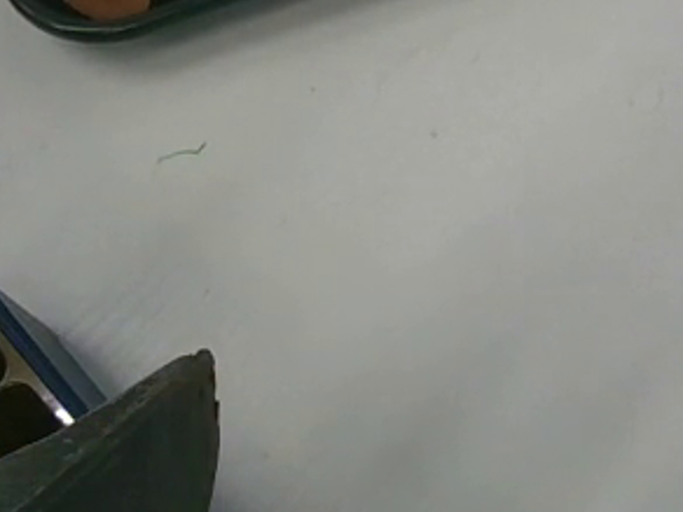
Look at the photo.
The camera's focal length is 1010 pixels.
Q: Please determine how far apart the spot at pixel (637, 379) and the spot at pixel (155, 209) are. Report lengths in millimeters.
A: It comes to 165 millimeters.
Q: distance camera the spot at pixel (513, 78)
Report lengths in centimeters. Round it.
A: About 35 centimeters from the camera.
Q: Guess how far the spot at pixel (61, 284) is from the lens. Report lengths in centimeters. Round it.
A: It's about 34 centimeters away.
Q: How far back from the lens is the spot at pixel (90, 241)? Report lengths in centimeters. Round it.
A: Somewhere near 34 centimeters.
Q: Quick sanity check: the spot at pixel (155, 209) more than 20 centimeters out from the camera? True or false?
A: true
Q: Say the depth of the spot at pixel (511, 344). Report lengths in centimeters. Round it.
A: Roughly 31 centimeters.
